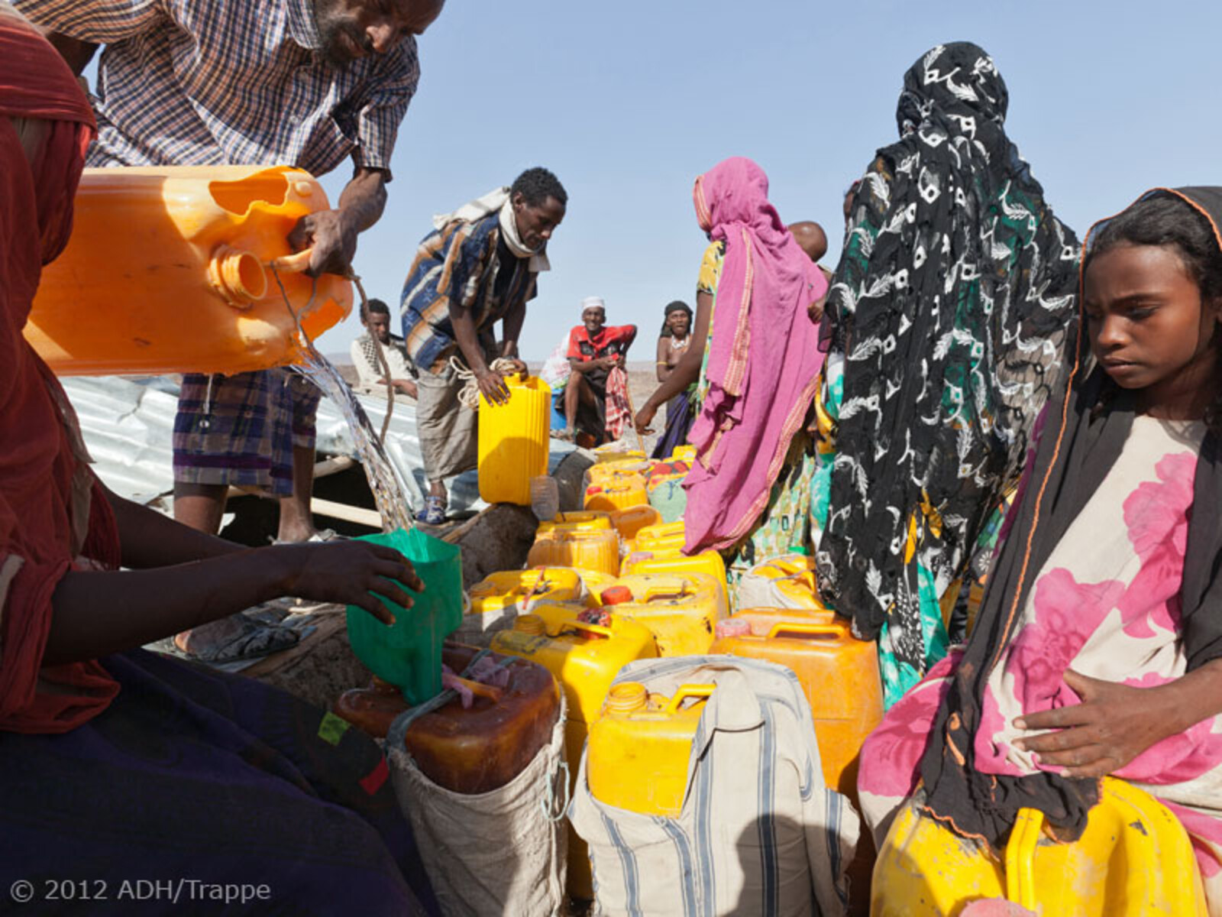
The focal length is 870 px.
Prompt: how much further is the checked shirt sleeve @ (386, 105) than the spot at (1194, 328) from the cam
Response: Approx. 0.63 meters

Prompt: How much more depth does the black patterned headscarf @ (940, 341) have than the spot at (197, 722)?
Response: Approx. 0.60 meters

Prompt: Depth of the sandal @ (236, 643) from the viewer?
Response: Approx. 1.41 meters

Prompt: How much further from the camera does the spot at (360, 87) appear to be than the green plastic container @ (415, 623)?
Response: Approx. 0.44 meters

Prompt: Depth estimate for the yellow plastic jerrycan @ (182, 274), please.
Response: Approx. 1.16 meters

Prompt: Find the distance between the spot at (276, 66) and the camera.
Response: Approx. 1.51 meters

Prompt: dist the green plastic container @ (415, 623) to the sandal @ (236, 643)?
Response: Approx. 0.44 meters

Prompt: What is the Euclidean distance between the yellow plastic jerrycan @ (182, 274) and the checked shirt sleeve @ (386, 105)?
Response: Approx. 0.62 meters

